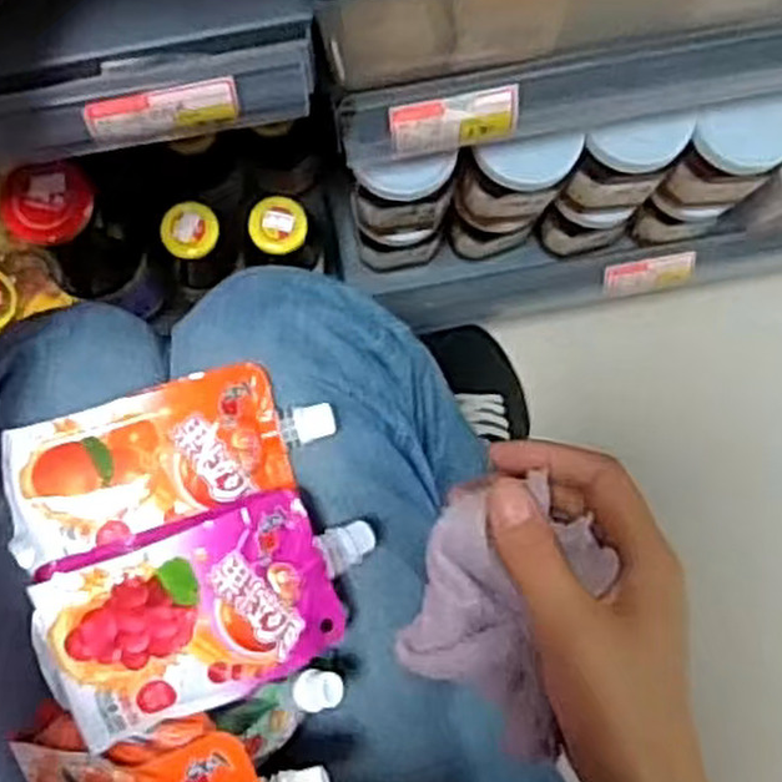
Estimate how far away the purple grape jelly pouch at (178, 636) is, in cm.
45.8
